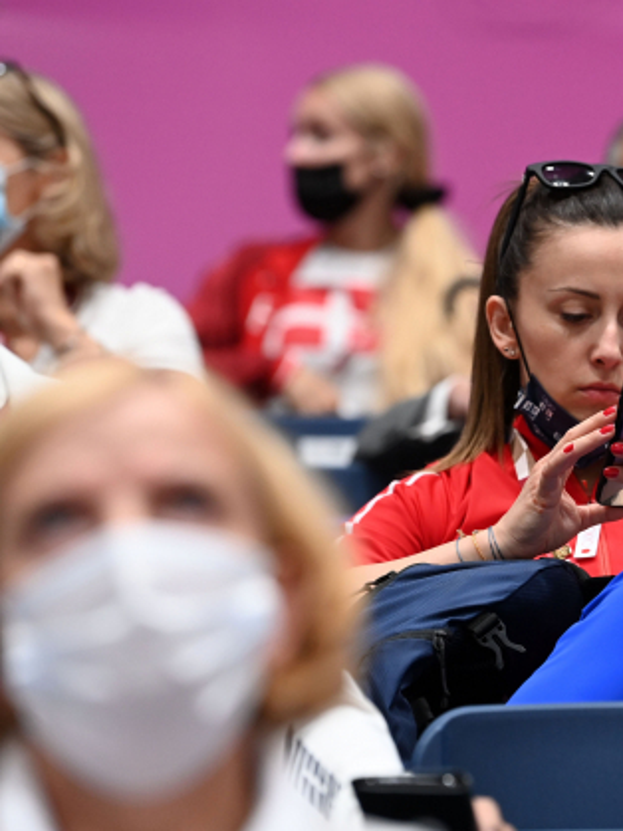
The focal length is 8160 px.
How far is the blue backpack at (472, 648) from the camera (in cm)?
600.2
